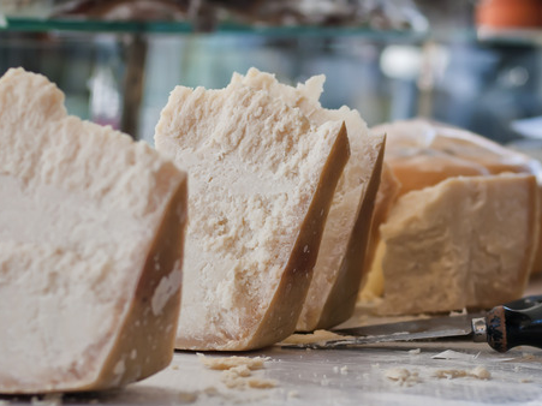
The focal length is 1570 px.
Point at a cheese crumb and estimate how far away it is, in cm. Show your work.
Position in the image: (232, 363)
Opposite edges: (201, 362), (264, 363)
Span in the image = √((264 − 201)² + (363 − 362)²) = 63 px
Actual span ≈ 4.5 cm
Depth = focal length × actual span / span in the image = 1570 × 4.5 / 63 = 112.1 cm
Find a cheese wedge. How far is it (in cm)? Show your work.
Position in the image: (59, 254)
Opposite edges: (40, 390), (61, 93)
Span in the image = √((61 − 40)² + (390 − 93)²) = 298 px
Actual span ≈ 19.0 cm
Depth = focal length × actual span / span in the image = 1570 × 19.0 / 298 = 100.1 cm
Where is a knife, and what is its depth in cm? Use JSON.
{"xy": [489, 328], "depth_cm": 116.2}
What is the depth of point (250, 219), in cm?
114.2
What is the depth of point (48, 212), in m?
1.005
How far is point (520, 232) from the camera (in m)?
1.356
